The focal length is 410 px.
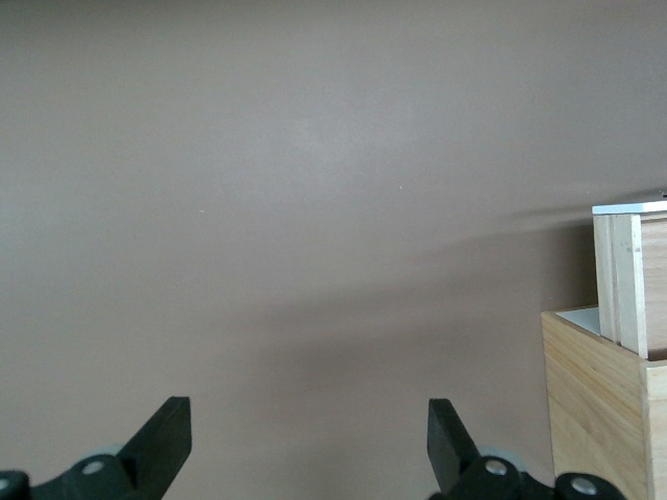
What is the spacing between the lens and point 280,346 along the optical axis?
23.60 inches

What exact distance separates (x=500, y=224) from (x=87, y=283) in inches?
23.97

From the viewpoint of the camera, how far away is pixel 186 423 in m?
0.147

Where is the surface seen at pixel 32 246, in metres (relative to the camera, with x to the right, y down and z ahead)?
(-0.445, -0.012, 0.586)

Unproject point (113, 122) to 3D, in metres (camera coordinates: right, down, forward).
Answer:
(-0.314, -0.186, 0.563)

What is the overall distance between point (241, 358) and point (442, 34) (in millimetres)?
539

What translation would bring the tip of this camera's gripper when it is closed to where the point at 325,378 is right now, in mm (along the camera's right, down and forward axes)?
(-6, 124, 442)

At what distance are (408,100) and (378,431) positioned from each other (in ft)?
1.599

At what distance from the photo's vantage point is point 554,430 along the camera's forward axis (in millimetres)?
595

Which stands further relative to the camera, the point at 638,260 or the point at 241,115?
the point at 241,115

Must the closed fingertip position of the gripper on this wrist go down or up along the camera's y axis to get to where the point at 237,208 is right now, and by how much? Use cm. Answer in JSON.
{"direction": "up", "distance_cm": 12.7}

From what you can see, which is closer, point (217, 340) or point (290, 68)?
point (290, 68)

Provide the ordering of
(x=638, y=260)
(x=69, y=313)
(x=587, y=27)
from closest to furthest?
(x=638, y=260)
(x=587, y=27)
(x=69, y=313)

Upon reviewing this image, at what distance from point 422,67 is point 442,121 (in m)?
0.077

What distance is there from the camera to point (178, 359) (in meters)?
0.603

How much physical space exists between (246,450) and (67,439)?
0.278 meters

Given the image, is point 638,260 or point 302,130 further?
point 302,130

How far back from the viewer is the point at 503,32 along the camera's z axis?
0.541 metres

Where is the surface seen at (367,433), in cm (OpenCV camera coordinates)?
(4.7, 27.4, 61.5)

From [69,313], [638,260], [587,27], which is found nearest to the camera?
[638,260]

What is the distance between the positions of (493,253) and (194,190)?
0.437 m

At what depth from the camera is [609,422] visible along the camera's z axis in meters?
0.463

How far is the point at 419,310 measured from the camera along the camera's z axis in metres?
0.593

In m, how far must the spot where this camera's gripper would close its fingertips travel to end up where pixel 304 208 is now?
0.431

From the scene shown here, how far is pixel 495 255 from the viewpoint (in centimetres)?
58.0

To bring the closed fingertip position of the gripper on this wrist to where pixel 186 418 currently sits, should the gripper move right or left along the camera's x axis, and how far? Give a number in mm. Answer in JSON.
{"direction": "left", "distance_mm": 45}

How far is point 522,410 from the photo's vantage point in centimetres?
61.0
